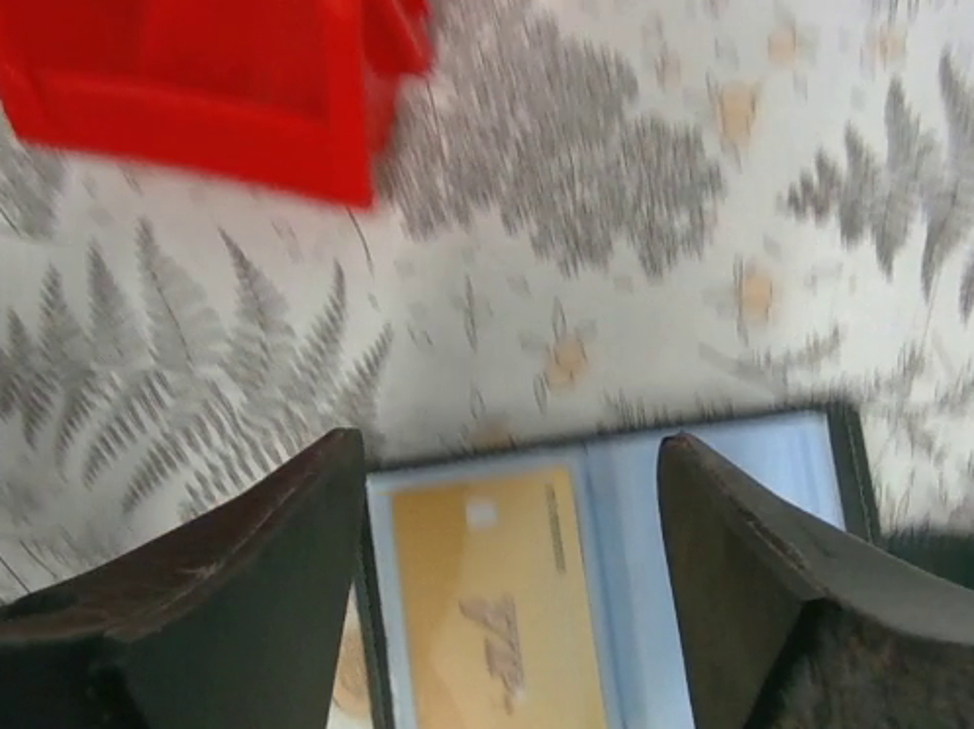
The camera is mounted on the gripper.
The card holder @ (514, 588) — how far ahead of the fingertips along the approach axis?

0.9 in from the fingertips.

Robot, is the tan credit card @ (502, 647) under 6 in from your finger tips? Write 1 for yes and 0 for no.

1

